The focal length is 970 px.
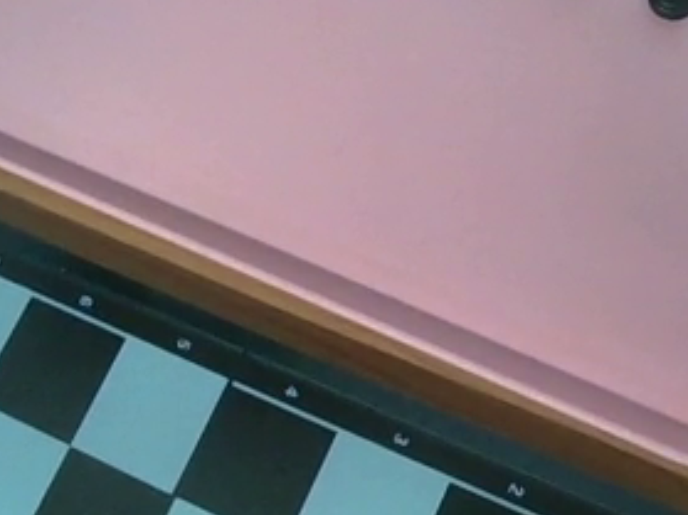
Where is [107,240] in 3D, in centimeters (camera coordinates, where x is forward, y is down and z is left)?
(29.7, -0.5, 6.9)

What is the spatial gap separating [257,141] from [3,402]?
0.332 ft

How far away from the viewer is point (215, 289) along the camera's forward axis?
285 millimetres

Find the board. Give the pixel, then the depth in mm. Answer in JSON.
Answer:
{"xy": [146, 432], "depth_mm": 260}

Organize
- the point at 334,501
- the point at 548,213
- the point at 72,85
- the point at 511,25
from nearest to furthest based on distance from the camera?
the point at 334,501 < the point at 548,213 < the point at 511,25 < the point at 72,85

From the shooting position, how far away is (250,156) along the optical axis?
29.3cm

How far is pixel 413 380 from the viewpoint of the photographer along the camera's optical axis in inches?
10.35

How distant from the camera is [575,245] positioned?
263 millimetres

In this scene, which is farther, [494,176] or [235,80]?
[235,80]

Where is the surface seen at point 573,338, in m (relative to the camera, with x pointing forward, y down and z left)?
(0.255, 0.022, -0.062)

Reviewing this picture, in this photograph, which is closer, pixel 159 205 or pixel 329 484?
pixel 329 484

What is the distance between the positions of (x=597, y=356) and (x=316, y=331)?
78 millimetres

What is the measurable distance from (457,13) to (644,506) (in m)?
0.155

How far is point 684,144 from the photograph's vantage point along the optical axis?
26.5 cm

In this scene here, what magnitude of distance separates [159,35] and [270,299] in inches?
3.74

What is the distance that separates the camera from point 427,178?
0.278 meters

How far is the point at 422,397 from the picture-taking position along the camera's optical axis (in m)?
0.261

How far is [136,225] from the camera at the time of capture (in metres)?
0.296

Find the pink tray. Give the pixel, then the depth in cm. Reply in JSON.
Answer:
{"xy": [417, 186], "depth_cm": 27.8}
